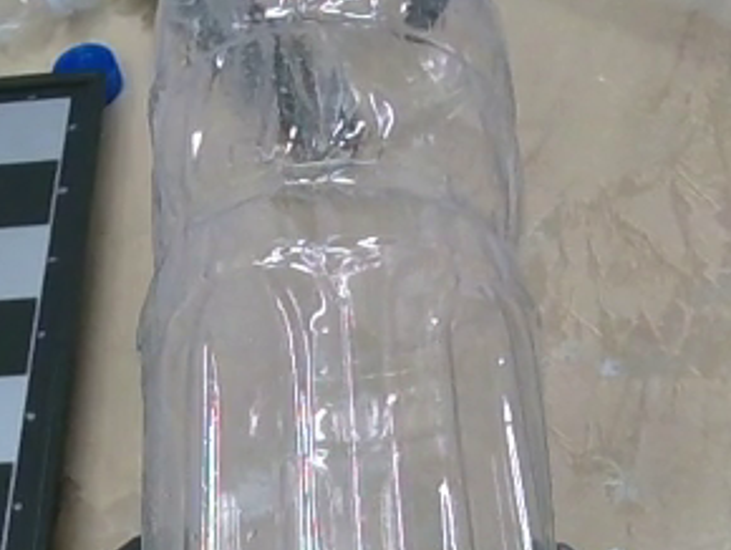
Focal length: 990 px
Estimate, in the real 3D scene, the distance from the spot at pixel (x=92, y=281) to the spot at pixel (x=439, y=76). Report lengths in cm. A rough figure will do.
About 29 centimetres
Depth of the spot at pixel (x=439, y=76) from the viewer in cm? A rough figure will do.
About 16 centimetres
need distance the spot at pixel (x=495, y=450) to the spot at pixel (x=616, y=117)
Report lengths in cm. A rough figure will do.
About 35 centimetres
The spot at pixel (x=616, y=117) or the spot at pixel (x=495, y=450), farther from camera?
The spot at pixel (x=616, y=117)
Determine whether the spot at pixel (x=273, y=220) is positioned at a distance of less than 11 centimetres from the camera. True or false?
False
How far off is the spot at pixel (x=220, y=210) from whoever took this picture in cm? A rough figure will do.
About 14 centimetres
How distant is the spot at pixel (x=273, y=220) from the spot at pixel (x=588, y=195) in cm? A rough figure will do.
About 30 centimetres
